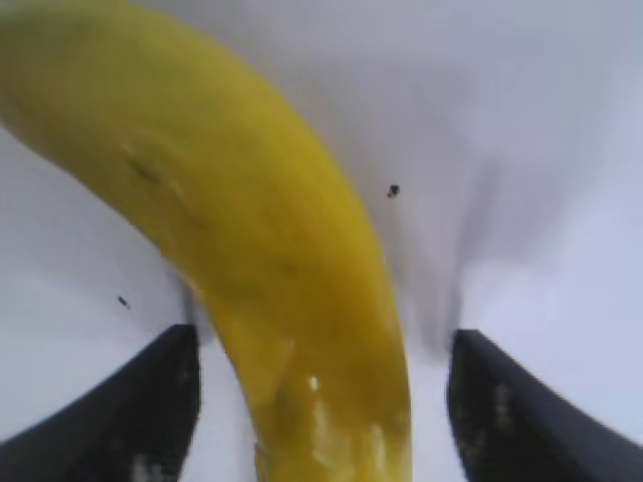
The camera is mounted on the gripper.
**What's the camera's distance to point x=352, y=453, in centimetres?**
10.2 centimetres

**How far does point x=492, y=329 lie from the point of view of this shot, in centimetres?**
13.1 centimetres

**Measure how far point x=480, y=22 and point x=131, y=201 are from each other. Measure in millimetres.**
80 millimetres

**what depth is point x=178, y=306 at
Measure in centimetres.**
12.7 centimetres

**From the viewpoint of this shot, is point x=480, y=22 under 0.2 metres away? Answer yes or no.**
yes

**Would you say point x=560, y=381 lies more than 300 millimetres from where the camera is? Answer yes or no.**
no

